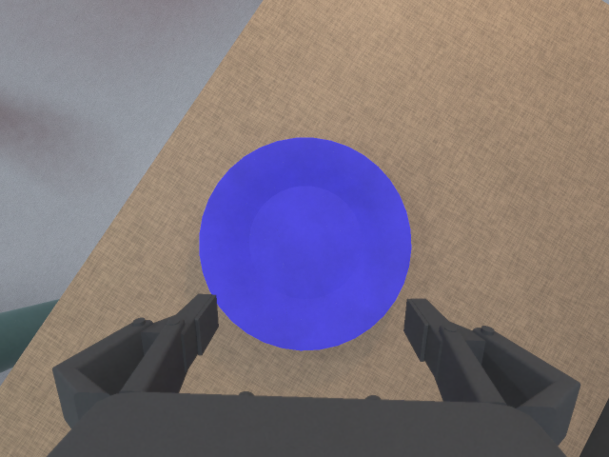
- the camera and the plate at <304, 244> less than 6 inches apart? (Y/N)
- N
- Along the viewing direction, how far away is the point at <435, 196> (inches)? Tell me briefly.
- Roughly 11.3 inches from the viewpoint.
- Could you estimate how far the point at <245, 178> is from the camera (inches)? Tell me briefly.
- 10.4 inches.
- How far off is the point at <597, 297> from whoever took this picture (inches)? Tell me briefly.
- That's 11.4 inches.
